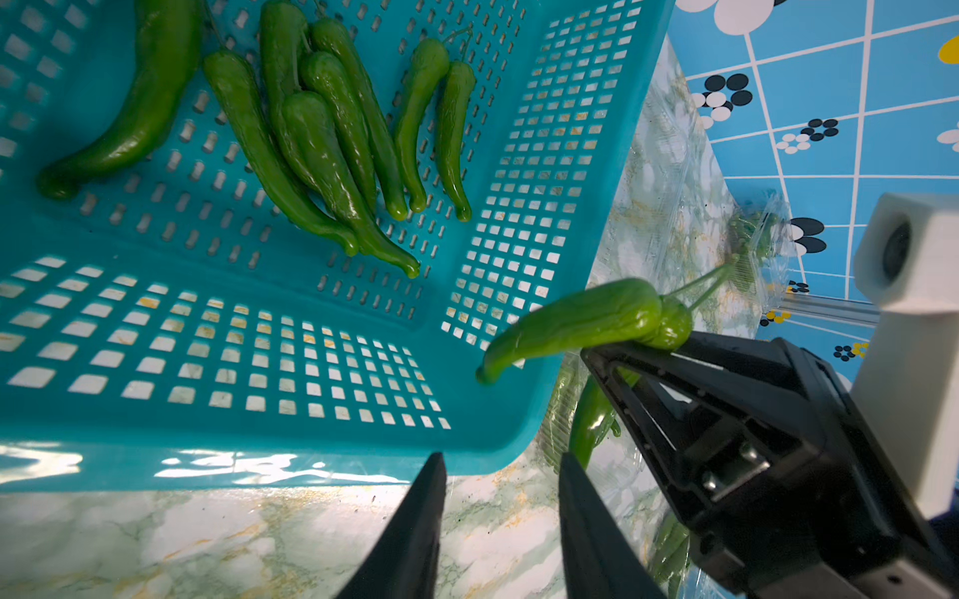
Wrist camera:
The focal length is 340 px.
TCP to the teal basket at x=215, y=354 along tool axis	2.1 in
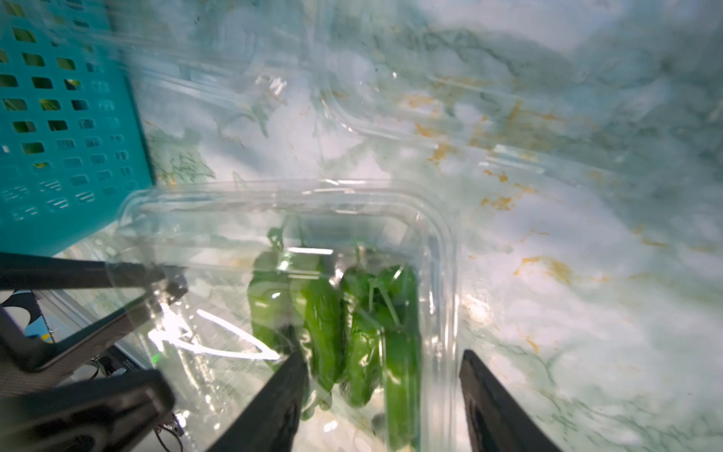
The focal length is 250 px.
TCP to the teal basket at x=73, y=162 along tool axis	3.8 in
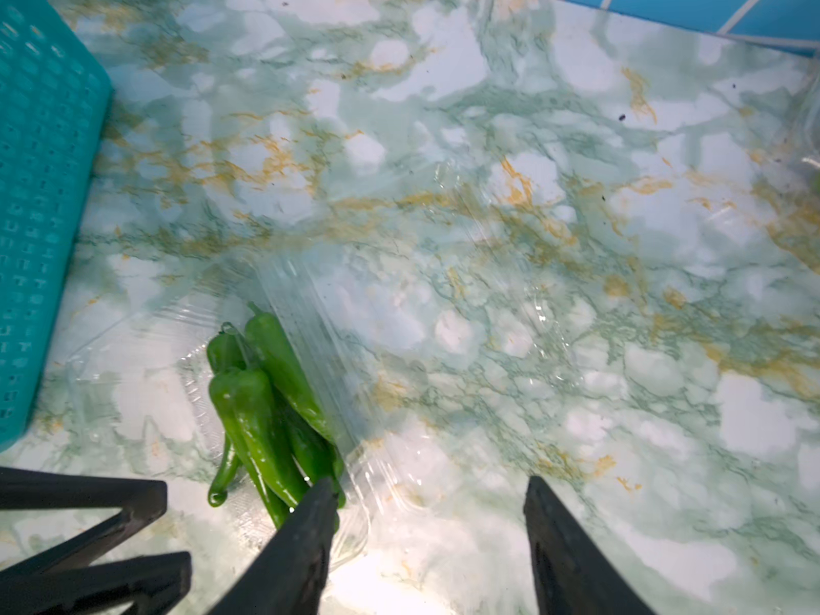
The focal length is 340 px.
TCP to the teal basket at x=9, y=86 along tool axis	6.9 in
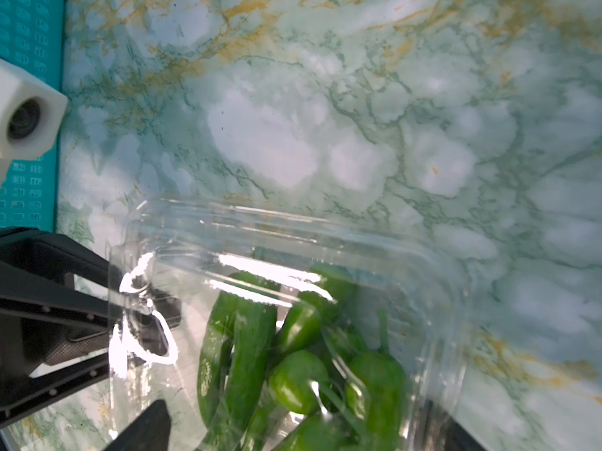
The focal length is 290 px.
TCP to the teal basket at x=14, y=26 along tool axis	8.8 in
